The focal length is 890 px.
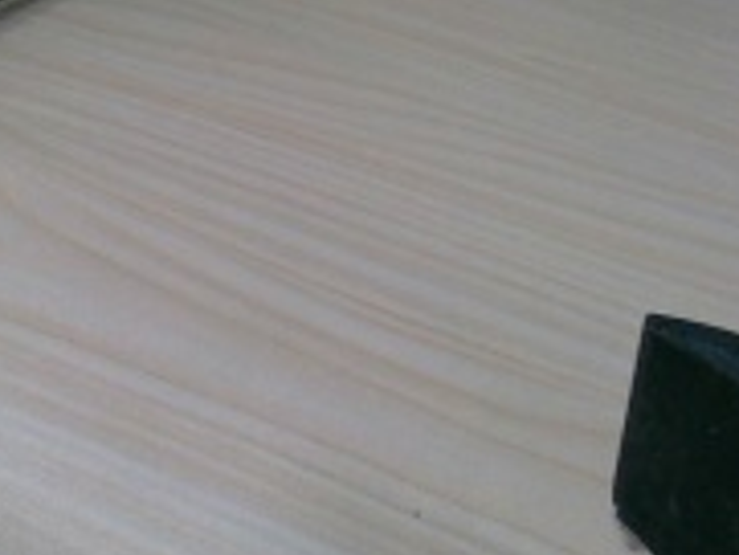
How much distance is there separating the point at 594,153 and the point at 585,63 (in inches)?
2.43

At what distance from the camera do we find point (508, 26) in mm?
338

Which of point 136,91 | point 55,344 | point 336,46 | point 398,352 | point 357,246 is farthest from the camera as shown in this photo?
point 336,46

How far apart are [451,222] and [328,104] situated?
0.059m

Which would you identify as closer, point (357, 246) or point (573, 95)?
point (357, 246)

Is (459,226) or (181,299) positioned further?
(459,226)

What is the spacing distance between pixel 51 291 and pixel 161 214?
0.124 feet

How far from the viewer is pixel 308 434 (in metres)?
0.167

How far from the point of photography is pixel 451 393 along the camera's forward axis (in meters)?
0.186

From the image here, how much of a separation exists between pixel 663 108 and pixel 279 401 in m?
0.198

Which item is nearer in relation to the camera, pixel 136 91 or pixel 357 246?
pixel 357 246

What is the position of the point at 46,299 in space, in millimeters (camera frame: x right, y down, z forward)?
(-66, 5, 174)

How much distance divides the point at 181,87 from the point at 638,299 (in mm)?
133

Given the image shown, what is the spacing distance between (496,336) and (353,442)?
0.162 ft

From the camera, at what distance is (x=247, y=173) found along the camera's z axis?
0.228 m

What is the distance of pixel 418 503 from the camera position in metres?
0.162

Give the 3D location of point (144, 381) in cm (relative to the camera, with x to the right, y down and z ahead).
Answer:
(-4.3, 2.0, 16.5)

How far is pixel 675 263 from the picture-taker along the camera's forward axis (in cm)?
24.5

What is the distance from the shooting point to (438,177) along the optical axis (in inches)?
9.77

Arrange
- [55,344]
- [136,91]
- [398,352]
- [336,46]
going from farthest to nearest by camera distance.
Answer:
1. [336,46]
2. [136,91]
3. [398,352]
4. [55,344]

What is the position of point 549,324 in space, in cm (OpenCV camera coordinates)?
(3.9, 1.1, 21.1)

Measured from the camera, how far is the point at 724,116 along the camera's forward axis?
0.319 meters

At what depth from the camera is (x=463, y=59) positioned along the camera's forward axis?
0.310 m
